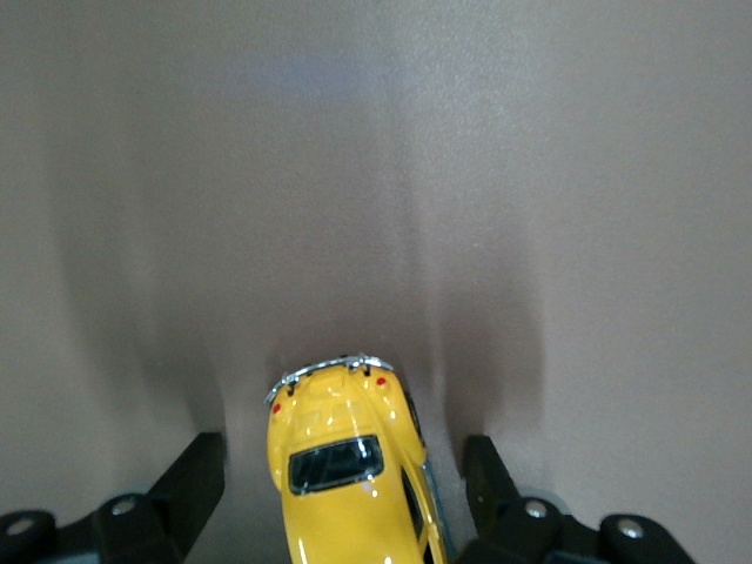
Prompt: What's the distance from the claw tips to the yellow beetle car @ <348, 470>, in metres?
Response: about 0.046 m

